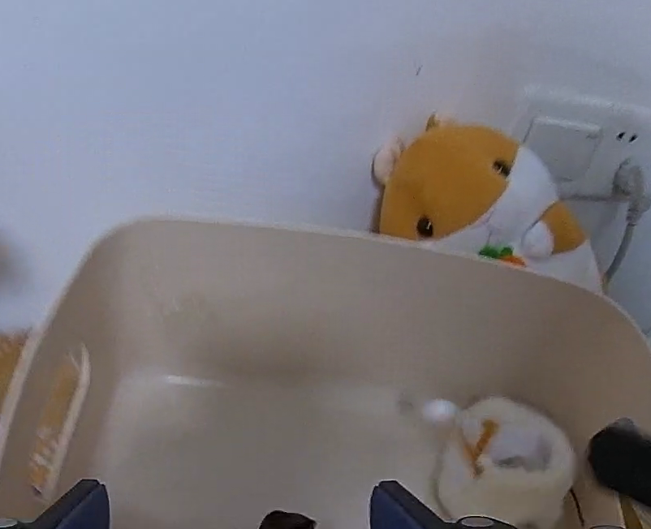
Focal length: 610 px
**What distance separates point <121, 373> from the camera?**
approx. 33.7 cm

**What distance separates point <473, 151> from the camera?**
approx. 34.7 cm

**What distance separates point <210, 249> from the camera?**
approx. 31.2 cm

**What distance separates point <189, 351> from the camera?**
approx. 35.2 cm

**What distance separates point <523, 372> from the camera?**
approx. 34.8 cm

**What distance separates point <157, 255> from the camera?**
approx. 30.9 cm

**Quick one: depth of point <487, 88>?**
approx. 39.1 cm

